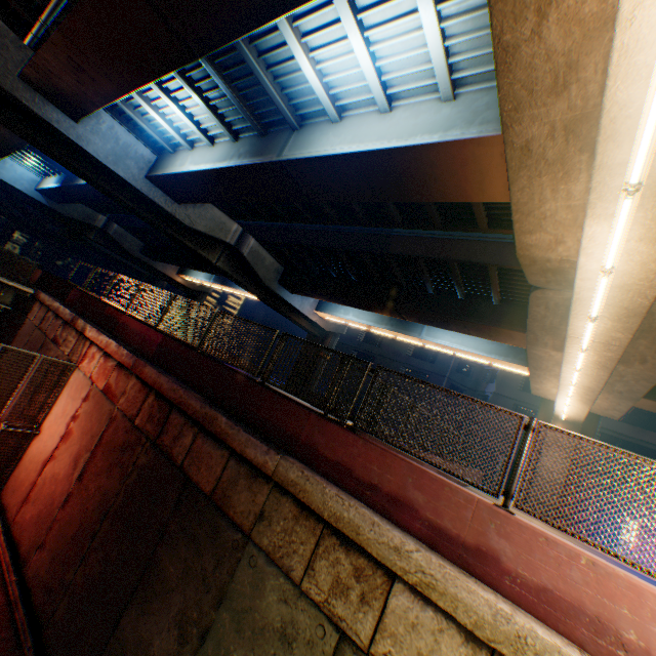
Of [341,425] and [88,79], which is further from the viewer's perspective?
[88,79]

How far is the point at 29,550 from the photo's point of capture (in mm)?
8727

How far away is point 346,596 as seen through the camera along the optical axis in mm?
4496

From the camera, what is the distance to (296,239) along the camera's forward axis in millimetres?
21281

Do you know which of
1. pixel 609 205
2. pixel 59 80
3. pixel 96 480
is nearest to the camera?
pixel 609 205

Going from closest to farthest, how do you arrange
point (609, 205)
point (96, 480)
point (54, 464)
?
point (609, 205) → point (96, 480) → point (54, 464)

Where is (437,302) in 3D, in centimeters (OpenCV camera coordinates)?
(610, -140, 1833)

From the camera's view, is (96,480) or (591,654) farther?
(96,480)

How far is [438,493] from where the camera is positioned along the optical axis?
460 cm

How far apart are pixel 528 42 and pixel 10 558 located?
1573 centimetres

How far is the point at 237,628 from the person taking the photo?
5129 mm

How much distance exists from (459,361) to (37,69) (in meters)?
39.6

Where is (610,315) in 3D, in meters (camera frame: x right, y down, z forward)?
(7.35, -0.33, 8.54)

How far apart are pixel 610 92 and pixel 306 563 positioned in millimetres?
7607

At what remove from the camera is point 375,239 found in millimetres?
17844

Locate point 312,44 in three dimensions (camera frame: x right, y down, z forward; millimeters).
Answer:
(-412, -7345, 8500)

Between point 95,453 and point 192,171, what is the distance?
1174 cm

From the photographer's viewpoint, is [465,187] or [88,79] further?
[88,79]

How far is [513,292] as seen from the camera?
15719 mm

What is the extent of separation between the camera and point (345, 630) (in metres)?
4.35

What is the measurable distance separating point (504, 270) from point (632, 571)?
13.1 meters

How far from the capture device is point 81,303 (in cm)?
1411

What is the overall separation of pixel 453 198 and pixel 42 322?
18003mm
